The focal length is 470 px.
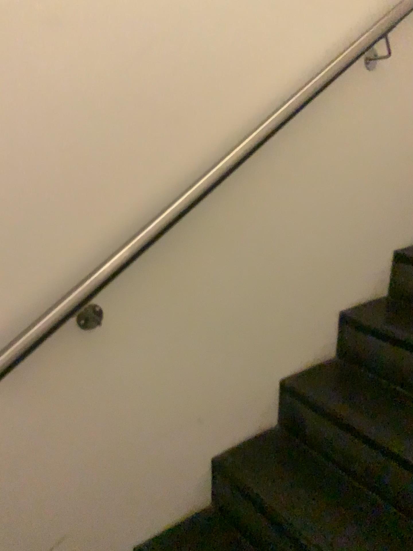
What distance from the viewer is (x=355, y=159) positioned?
1448mm

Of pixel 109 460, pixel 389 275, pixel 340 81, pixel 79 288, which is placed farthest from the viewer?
pixel 389 275

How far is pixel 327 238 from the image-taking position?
147 centimetres

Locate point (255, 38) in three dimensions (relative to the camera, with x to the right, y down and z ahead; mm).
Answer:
(119, -544, 1098)

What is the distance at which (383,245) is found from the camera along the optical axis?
5.40ft

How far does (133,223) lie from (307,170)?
58cm

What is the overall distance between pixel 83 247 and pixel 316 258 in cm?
77

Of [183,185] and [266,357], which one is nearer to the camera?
[183,185]

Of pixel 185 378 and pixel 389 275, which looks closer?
pixel 185 378

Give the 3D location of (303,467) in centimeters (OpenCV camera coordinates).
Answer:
(28, 57, 134)

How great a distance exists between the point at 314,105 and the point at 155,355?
799mm

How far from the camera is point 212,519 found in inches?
54.1

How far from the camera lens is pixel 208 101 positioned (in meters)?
1.07

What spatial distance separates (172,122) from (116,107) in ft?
0.45

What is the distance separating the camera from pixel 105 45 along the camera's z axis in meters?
0.89

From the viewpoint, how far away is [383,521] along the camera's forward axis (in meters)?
1.16

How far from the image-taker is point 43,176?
882 mm

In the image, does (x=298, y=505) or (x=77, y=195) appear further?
(x=298, y=505)

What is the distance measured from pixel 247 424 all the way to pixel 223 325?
38 centimetres

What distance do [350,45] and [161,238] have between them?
2.38 feet

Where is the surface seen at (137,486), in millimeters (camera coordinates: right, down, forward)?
(-180, 575, 1234)

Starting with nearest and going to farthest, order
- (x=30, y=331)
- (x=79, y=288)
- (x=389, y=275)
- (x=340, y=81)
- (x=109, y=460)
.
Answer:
(x=30, y=331) → (x=79, y=288) → (x=109, y=460) → (x=340, y=81) → (x=389, y=275)

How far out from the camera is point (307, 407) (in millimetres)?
1410
